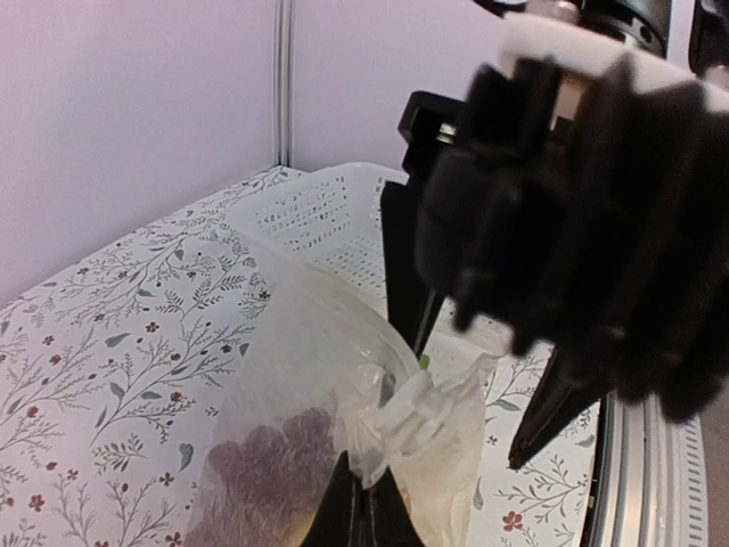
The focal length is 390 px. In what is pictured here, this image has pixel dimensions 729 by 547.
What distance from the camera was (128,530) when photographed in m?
0.21

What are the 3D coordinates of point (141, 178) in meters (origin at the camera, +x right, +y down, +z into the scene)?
(-0.368, -0.151, 0.570)

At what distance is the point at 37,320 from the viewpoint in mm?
378

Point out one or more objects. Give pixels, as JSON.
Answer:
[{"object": "zip-top bag", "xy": [296, 376]}]

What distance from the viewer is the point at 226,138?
711mm

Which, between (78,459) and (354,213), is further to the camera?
(354,213)

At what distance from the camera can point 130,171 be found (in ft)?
1.79

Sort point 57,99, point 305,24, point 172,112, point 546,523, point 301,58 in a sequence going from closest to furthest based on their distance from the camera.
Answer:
point 546,523, point 57,99, point 172,112, point 305,24, point 301,58

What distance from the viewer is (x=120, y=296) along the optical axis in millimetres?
438

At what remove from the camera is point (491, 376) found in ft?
1.25

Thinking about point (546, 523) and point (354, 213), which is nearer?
point (546, 523)

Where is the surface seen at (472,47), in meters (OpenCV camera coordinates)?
(0.191, -0.380, 0.576)

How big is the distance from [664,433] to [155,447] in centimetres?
51.0

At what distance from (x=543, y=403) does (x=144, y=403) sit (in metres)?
0.34

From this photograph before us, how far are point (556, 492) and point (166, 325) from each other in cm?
43.6

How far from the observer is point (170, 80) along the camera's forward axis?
0.55 metres

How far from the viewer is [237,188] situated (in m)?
0.73

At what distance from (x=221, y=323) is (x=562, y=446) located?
15.02 inches
